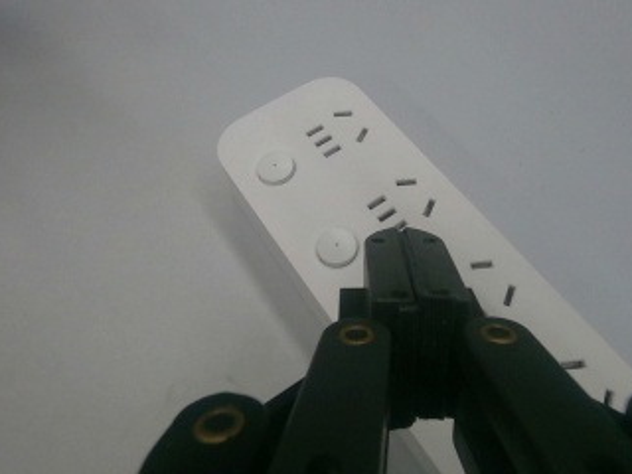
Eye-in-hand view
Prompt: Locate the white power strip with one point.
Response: (x=370, y=188)

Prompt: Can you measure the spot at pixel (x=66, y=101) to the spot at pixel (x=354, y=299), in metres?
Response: approx. 0.225 m

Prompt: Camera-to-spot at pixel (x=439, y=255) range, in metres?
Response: approx. 0.087 m

